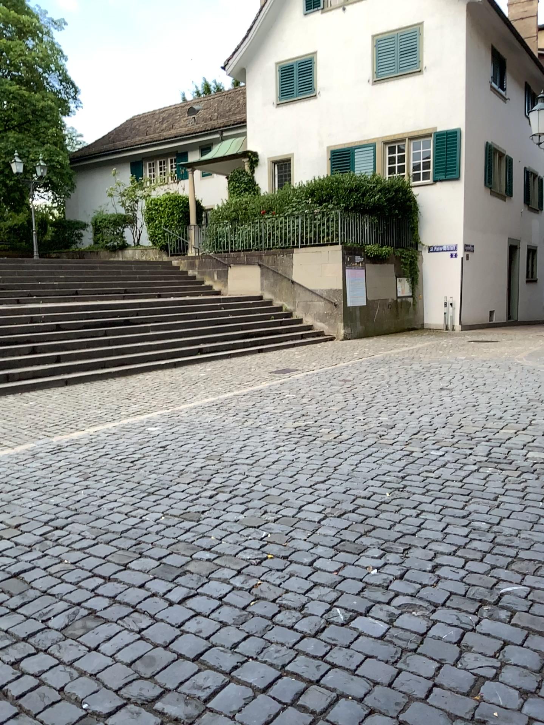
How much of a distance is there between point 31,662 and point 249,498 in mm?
1848

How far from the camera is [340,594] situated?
8.99 feet

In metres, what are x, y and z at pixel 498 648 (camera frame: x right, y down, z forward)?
(0.86, 1.11, 2.31)

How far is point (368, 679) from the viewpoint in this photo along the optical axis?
216 centimetres

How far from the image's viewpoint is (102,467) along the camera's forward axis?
4.93 meters

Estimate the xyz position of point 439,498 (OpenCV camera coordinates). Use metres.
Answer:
(1.06, 0.88, 3.84)

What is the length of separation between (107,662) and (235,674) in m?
0.51

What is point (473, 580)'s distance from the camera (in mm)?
2805

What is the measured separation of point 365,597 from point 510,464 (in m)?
2.18

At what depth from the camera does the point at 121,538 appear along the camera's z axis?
350cm

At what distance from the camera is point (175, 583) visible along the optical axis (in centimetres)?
293

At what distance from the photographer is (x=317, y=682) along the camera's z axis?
2154mm

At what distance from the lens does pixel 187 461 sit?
4953 millimetres

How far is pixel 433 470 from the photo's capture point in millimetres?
4387

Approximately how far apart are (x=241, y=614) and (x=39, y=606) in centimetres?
97

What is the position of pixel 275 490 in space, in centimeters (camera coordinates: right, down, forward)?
(1, 89, 415)
